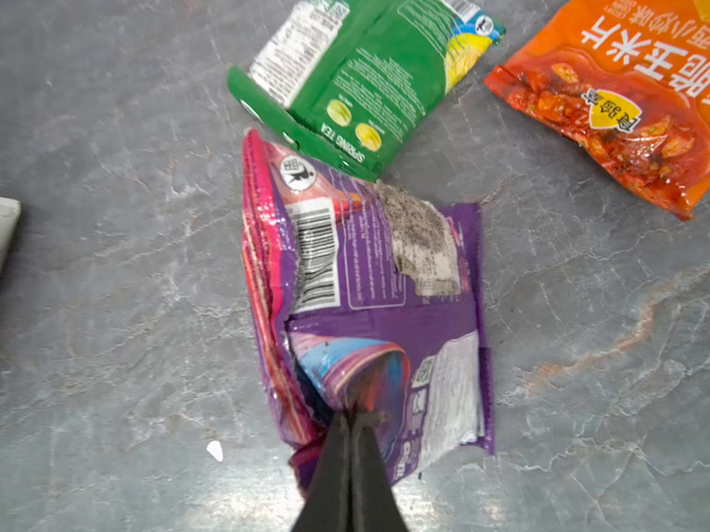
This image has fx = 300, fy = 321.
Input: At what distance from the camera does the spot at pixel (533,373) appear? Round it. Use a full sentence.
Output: The range from the camera to the spot at pixel (533,373) is 18 cm.
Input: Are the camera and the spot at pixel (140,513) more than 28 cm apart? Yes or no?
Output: No
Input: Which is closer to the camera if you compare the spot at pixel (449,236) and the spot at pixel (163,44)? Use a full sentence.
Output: Depth-wise, of the spot at pixel (449,236) and the spot at pixel (163,44), the nearer is the spot at pixel (449,236).
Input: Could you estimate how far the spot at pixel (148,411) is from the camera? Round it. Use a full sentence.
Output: The z-distance from the camera to the spot at pixel (148,411) is 20 cm.
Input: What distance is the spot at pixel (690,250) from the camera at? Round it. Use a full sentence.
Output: The estimated depth of the spot at pixel (690,250) from the camera is 18 cm.
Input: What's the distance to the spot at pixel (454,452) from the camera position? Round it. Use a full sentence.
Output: The z-distance from the camera to the spot at pixel (454,452) is 18 cm.
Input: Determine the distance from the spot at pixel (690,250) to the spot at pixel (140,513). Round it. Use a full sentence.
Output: Between the spot at pixel (690,250) and the spot at pixel (140,513), the distance is 37 cm.
